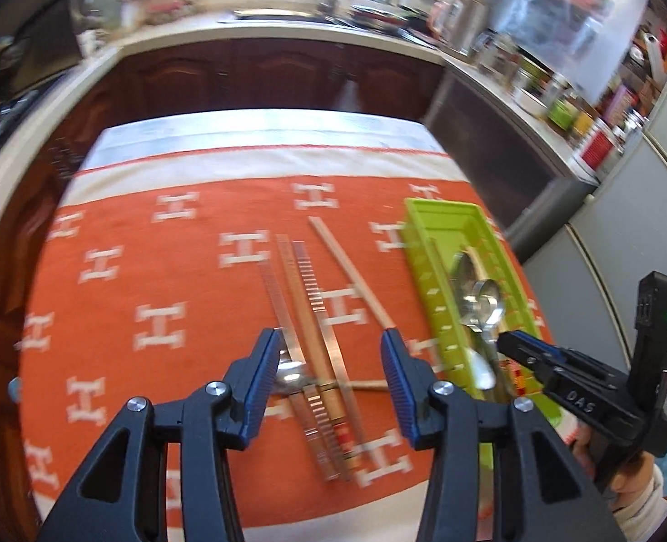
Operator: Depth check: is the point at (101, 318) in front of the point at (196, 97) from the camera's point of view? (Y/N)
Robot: Y
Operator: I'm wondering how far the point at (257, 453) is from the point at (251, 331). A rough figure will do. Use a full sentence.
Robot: Measured point to point, the point at (251, 331) and the point at (257, 453) are 109mm apart.
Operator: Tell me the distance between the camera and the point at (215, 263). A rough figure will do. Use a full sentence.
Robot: From where the picture was taken, the point at (215, 263) is about 267mm away.
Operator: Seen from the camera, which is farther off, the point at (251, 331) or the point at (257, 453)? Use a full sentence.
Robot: Of the point at (251, 331) and the point at (257, 453), the more distant from the viewpoint is the point at (251, 331).
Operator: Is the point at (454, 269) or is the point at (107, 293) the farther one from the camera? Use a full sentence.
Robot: From the camera's viewpoint, the farther of the point at (454, 269) and the point at (107, 293) is the point at (454, 269).
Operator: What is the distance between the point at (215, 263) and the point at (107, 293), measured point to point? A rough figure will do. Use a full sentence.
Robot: In the real scene, the point at (215, 263) and the point at (107, 293) are separated by 128mm, point to point.
